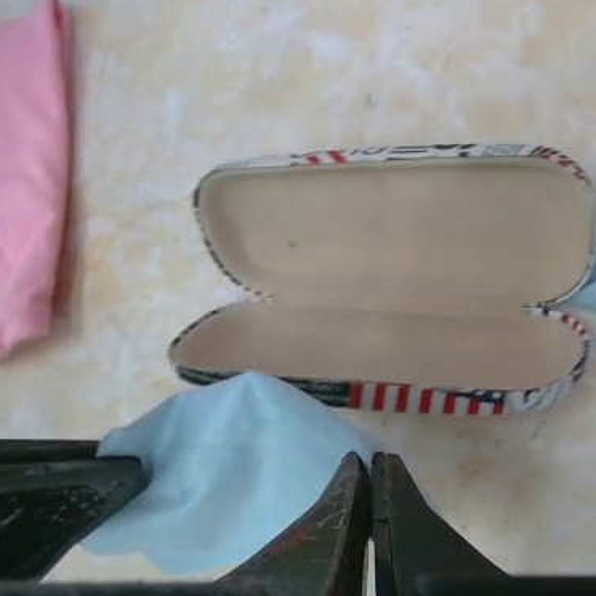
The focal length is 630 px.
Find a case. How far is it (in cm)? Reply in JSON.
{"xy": [404, 271], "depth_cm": 26.6}
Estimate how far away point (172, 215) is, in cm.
31.2
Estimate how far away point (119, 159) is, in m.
0.329
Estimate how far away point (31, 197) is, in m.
0.326
